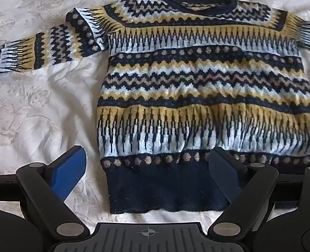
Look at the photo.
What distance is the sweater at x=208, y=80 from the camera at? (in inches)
17.6
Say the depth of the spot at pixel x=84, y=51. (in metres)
0.512
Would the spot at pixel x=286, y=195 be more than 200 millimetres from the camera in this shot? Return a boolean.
False
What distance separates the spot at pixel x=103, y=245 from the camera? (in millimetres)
60
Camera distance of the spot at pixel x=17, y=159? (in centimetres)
38.3
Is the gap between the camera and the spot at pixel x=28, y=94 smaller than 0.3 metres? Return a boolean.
False
